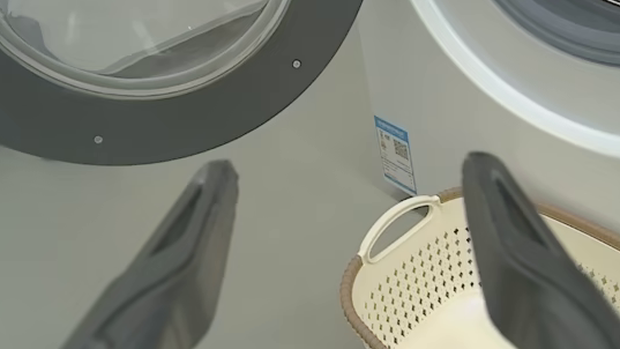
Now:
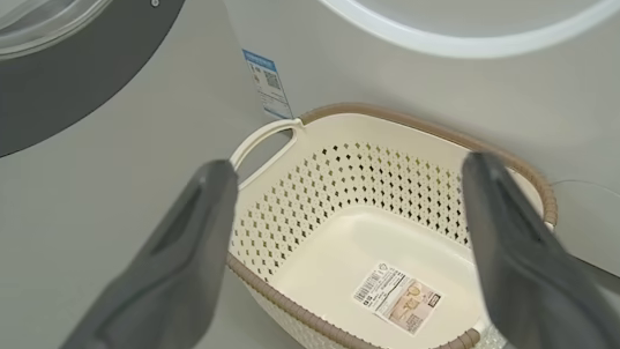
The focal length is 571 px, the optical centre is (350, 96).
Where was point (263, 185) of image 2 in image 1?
[396, 259]
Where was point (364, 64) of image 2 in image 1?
[510, 148]
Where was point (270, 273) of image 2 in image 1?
out of view
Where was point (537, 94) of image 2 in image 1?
out of view
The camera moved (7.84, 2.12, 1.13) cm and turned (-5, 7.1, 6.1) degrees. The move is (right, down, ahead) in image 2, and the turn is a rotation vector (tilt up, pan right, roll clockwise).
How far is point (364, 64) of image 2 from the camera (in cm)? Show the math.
In image 1: (510, 148)
Lens distortion: small
Corrected for the turn = (510, 148) rotated by (5, -7.1, -6.1) degrees = (437, 84)
Shift in x = 437 - 364 = 73 px
Pixels from centre = 437 - 350 = 87 px
Depth = (focal length · move right - pixels from centre · move ahead) / shift = (571 · 7.84 - 87 · 1.13) / 73 = (4476.64 - 98.31) / 73 = 4378.33 / 73 = 60.0 cm
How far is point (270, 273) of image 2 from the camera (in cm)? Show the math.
In image 1: out of view, so can't triangulate
Depth by eye ≈ 60.6 cm
